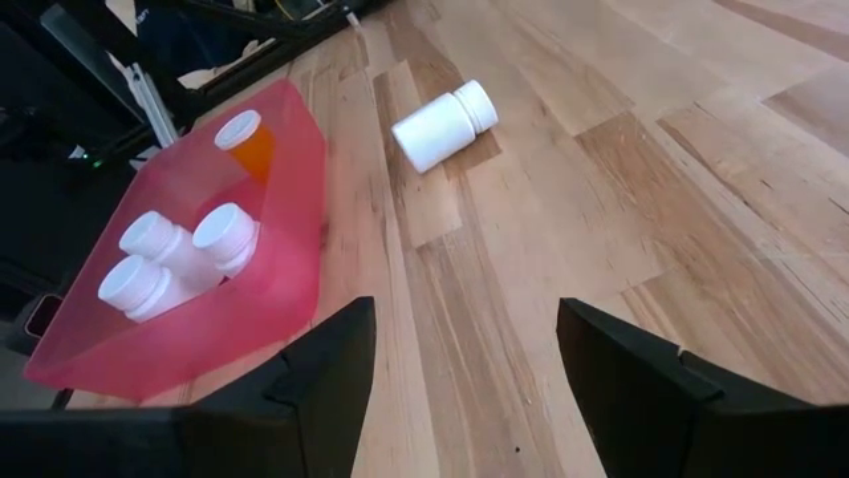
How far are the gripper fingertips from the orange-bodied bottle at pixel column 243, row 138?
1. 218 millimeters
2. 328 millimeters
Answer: 2
